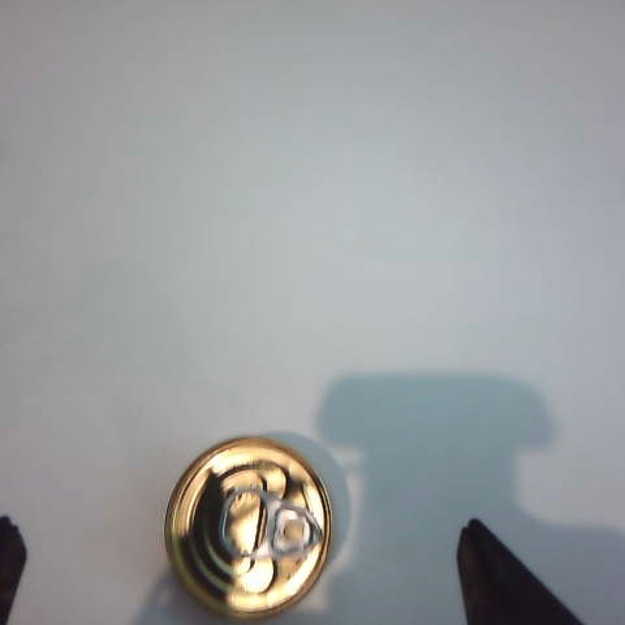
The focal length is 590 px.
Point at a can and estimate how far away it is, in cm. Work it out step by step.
Location: (249, 513)
Endpoints: (166, 527), (331, 527)
Size in pixels = 331 - 166 = 165 px
Physical size ≈ 5.3 cm
Distance from the camera = focal length · physical size / size in pixels = 590 · 5.3 / 165 = 19.0 cm
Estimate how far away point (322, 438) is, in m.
0.231
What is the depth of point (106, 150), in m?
0.285
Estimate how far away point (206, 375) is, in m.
0.244
